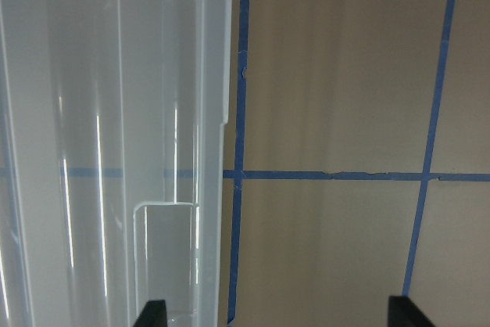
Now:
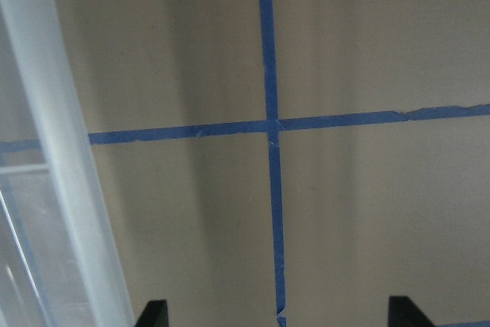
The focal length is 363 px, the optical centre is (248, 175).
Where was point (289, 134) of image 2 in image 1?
[249, 182]
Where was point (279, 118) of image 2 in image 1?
[243, 169]
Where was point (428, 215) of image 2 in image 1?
[344, 249]
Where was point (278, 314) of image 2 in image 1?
[228, 323]
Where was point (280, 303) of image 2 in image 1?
[230, 315]
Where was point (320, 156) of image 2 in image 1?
[269, 199]
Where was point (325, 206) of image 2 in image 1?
[271, 237]
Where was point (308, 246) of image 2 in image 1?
[256, 268]
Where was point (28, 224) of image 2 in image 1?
[34, 235]
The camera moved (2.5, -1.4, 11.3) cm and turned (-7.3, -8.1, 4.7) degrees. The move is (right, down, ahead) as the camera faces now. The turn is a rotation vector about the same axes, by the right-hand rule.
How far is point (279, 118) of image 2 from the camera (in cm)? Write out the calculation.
In image 1: (243, 169)
Lens distortion: small
Corrected for the turn = (243, 169) rotated by (7.3, 8.1, -4.7) degrees = (292, 120)
Disparity in x = 292 - 279 = 13 px
Pixels from centre = 292 - 248 = 44 px
Depth = (focal length × move right - pixels from centre × move ahead) / disparity = (363 × 2.5 - 44 × 11.3) / 13 = (907.5 - 497.2) / 13 = 410.3 / 13 = 31.6 cm
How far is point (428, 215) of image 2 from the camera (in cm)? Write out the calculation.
In image 1: (344, 249)
Lens distortion: small
Corrected for the turn = (344, 249) rotated by (7.3, 8.1, -4.7) degrees = (403, 194)
Disparity in x = 403 - 428 = -25 px
Pixels from centre = 403 - 248 = 155 px
Depth = (focal length × move right - pixels from centre × move ahead) / disparity = (363 × 2.5 - 155 × 11.3) / (-25) = (907.5 - 1751.5) / (-25) = -844 / (-25) = 33.8 cm
